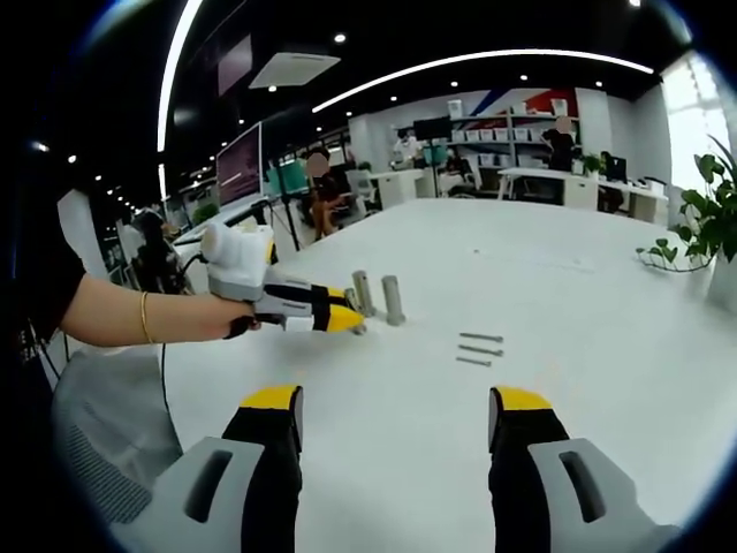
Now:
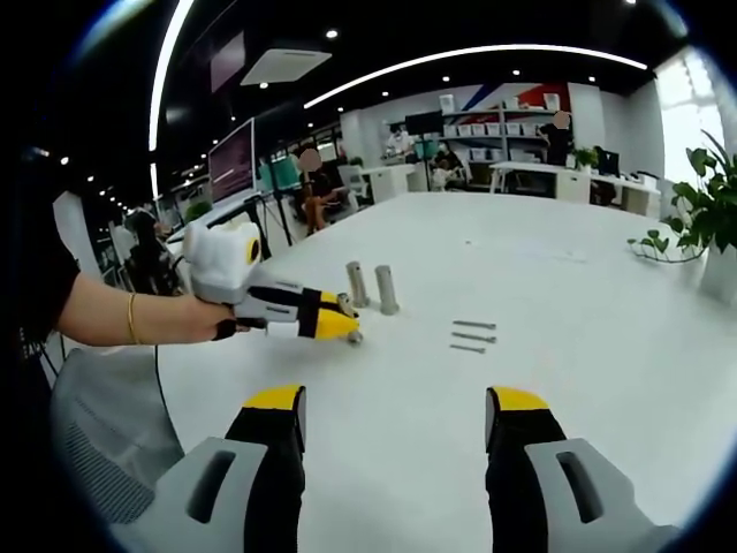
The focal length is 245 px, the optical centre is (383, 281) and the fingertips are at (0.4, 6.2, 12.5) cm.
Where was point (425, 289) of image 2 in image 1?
[432, 299]
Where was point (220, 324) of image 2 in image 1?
[234, 321]
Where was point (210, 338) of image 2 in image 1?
[222, 336]
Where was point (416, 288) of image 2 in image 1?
[422, 295]
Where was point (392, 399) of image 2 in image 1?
[396, 408]
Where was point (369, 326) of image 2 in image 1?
[374, 335]
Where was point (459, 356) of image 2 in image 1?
[465, 368]
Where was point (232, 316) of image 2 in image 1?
[250, 312]
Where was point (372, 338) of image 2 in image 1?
[377, 346]
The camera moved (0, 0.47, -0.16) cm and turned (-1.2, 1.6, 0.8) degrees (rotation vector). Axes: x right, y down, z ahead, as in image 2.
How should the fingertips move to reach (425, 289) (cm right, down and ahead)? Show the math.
Same point in image 1: (432, 299)
Lens distortion: small
With the camera's turn undone = (432, 299) rotated by (1.2, -1.6, -0.8) degrees = (425, 293)
Shift in y = 293 - 289 = 4 px, too small to triangulate
Depth by eye ≈ 36.4 cm
Right of the camera = (x - centre x) · depth / focal length = (425 - 383) · 36.4 / 245 = 6.2 cm
Down from the camera = (y - centre y) · depth / focal length = (289 - 281) · 36.4 / 245 = 1.2 cm
From the fingertips = (right, down, depth) - fingertips = (6.2, 1.2, 36.4) - (0.4, 6.2, 12.5) = (5.8, -5.0, 23.9) cm
Would the fingertips close on that exact spot? no
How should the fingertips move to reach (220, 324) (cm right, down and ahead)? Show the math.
Same point in image 1: (234, 321)
Lens distortion: too large to triangulate
Depth by eye ≈ 21.2 cm
Right of the camera ≈ -17.1 cm
Down from the camera ≈ 4.5 cm
From the fingertips = (right, down, depth) - fingertips = (-17.1, 4.5, 21.2) - (0.4, 6.2, 12.5) = (-17.5, -1.7, 8.7) cm
Would the fingertips close on that exact spot? no
